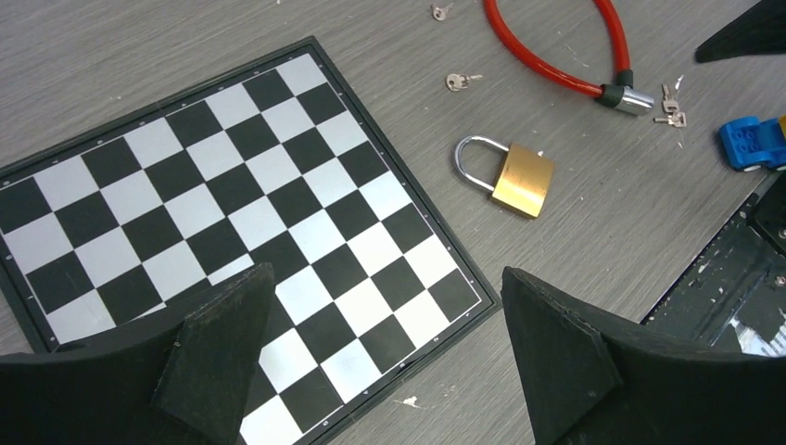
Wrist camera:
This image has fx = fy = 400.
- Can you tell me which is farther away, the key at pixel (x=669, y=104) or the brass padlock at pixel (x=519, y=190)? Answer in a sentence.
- Out of the key at pixel (x=669, y=104) and the brass padlock at pixel (x=519, y=190), the one further from the camera is the key.
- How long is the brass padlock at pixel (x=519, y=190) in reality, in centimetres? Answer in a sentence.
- A ruler laid along the brass padlock at pixel (x=519, y=190) would read about 9.9 cm.
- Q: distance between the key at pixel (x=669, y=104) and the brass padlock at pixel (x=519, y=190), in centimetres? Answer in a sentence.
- The Euclidean distance from the key at pixel (x=669, y=104) to the brass padlock at pixel (x=519, y=190) measures 25.2 cm.
